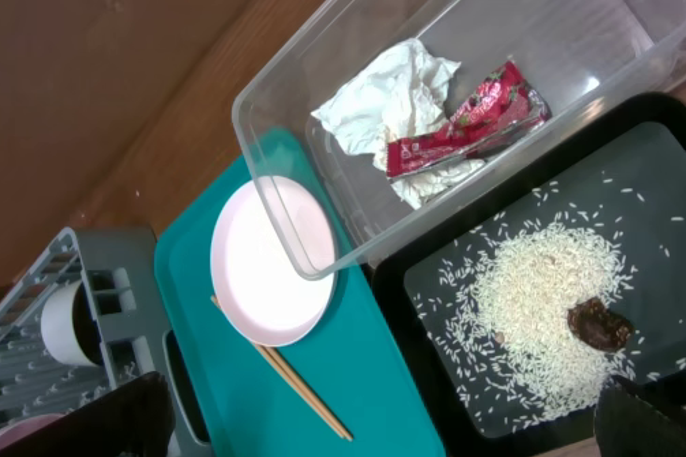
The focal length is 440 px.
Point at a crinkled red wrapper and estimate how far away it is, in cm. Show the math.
Pixel: (505, 107)
Endpoints: (403, 177), (531, 88)
Size in pixels = √((531 − 403)² + (177 − 88)²) = 156 px
Physical size ≈ 12.1 cm
Distance = focal length × physical size ÷ size in pixels = 440 × 12.1 ÷ 156 = 34.1 cm
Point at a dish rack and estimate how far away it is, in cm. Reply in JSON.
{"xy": [18, 386], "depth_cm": 80.5}
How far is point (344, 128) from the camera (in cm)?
42.5
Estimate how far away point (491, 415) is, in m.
0.376
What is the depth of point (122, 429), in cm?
7.7
